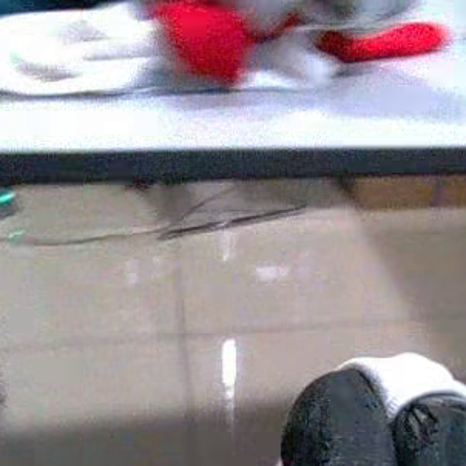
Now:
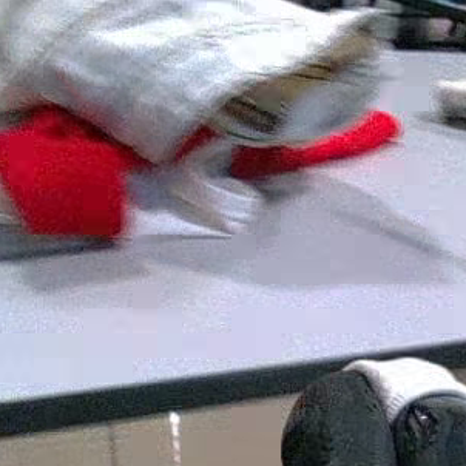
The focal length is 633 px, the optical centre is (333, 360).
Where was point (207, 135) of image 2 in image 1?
[301, 16]
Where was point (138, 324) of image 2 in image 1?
[255, 130]
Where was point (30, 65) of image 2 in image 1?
out of view
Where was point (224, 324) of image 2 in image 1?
[312, 134]
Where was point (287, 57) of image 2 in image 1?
out of view
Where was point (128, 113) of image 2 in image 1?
out of view
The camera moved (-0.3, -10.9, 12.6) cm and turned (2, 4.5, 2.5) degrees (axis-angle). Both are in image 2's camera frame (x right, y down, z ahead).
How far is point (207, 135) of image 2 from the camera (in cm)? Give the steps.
Same point in image 1: (301, 16)
Lens distortion: small
With the camera's turn undone = (301, 16) rotated by (-2, -4.5, -2.5) degrees = (237, 44)
Parallax in y = 44 − 135 = -91 px
Pixels from centre = 44 − 360 = -316 px
Depth = (focal length × move down − pixels from centre × move ahead) ÷ parallax = (633 × (-10.9) − (-316) × 12.6) ÷ (-91) = (-6899.7 − (-3981.6)) ÷ (-91) = -2918.1 ÷ (-91) = 32.1 cm
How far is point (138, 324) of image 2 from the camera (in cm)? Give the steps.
Same point in image 1: (255, 130)
Lens distortion: small
With the camera's turn undone = (255, 130) rotated by (-2, -4.5, -2.5) degrees = (196, 157)
Parallax in y = 157 − 324 = -167 px
Pixels from centre = 157 − 360 = -203 px
Depth = (focal length × move down − pixels from centre × move ahead) ÷ parallax = (633 × (-10.9) − (-203) × 12.6) ÷ (-167) = (-6899.7 − (-2557.8)) ÷ (-167) = -4341.9 ÷ (-167) = 26.0 cm
